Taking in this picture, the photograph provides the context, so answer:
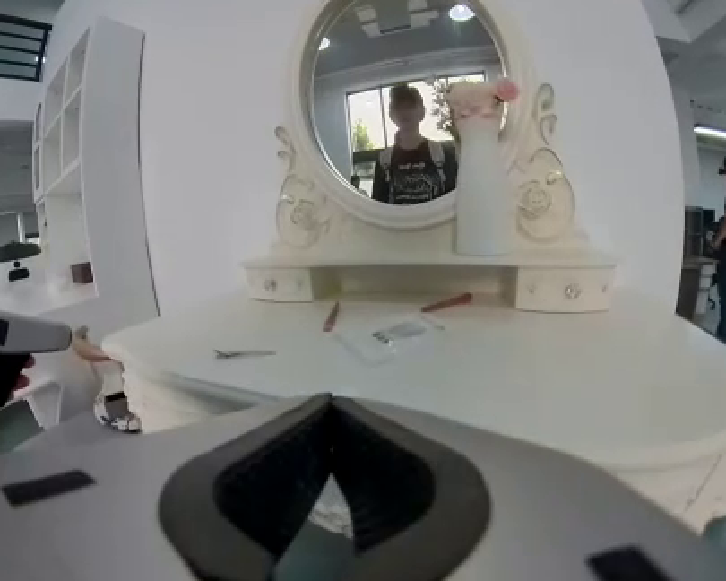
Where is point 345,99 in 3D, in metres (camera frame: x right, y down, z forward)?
(-0.037, -0.446, 0.544)

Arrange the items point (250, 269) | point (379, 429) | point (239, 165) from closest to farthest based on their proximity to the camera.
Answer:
point (379, 429)
point (250, 269)
point (239, 165)

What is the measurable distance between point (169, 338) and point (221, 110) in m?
0.648

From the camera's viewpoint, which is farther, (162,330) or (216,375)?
(162,330)

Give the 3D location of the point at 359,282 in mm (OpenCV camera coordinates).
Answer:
(-8, -18, 620)

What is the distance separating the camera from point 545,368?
0.854 feet

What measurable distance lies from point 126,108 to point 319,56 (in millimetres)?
840

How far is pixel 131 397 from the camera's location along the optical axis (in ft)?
1.291

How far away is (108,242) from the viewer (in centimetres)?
74.0

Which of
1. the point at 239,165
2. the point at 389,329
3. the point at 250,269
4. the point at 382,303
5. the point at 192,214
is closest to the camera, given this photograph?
the point at 389,329

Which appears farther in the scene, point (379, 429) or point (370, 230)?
point (370, 230)

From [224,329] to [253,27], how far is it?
795 millimetres

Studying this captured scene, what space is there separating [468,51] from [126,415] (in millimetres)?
1308

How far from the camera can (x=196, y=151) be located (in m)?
0.689

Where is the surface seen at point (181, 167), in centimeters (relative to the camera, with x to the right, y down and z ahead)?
(-59.6, -40.0, 72.8)

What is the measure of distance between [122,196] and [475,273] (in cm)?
119.7

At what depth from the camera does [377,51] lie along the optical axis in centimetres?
49.1

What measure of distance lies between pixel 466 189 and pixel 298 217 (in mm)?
374

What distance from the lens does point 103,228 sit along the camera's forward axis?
71.3 cm

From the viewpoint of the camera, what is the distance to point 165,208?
804 millimetres

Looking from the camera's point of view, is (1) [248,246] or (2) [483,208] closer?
(2) [483,208]

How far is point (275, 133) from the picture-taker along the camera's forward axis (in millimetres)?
584

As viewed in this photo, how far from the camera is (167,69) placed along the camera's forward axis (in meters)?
0.644
